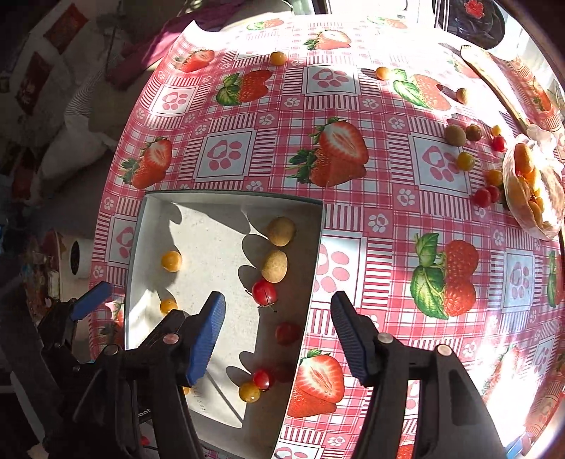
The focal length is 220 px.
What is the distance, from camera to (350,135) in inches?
8.28

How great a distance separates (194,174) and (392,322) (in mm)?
280

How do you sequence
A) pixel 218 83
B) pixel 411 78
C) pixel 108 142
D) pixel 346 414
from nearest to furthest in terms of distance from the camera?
pixel 346 414
pixel 411 78
pixel 218 83
pixel 108 142

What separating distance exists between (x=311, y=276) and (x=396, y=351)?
0.134m

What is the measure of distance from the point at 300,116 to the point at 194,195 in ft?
0.507

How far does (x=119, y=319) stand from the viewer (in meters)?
0.243

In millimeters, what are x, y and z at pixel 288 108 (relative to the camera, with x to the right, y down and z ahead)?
(14, -166, 236)

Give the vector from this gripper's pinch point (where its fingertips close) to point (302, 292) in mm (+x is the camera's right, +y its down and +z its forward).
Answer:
(22, 11, 67)

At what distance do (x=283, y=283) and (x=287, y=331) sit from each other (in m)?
0.046

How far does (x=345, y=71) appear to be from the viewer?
224mm

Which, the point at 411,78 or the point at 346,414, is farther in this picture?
the point at 411,78

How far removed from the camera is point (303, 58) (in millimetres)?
247

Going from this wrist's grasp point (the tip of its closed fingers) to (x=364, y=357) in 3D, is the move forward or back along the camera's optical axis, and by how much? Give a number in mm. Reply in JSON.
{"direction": "back", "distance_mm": 66}

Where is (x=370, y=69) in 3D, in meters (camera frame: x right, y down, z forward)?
(0.133, -0.245, 0.216)

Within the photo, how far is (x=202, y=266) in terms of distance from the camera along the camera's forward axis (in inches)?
8.95

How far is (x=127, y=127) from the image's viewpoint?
23.3cm

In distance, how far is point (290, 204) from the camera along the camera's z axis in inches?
7.61

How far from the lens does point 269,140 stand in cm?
23.5

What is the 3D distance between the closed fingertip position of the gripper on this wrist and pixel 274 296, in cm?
6.1

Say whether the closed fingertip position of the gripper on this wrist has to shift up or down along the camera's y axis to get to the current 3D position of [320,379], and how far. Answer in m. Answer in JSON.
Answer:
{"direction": "down", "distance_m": 0.101}

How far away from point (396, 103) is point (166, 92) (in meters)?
0.365

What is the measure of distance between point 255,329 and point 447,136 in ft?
0.996

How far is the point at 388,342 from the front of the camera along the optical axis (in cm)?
6.8

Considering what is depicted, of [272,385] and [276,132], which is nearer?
[272,385]

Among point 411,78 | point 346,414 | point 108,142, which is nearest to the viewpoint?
point 346,414

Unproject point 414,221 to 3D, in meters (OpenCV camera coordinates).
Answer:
(0.134, -0.019, 0.181)

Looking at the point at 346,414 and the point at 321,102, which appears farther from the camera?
the point at 321,102
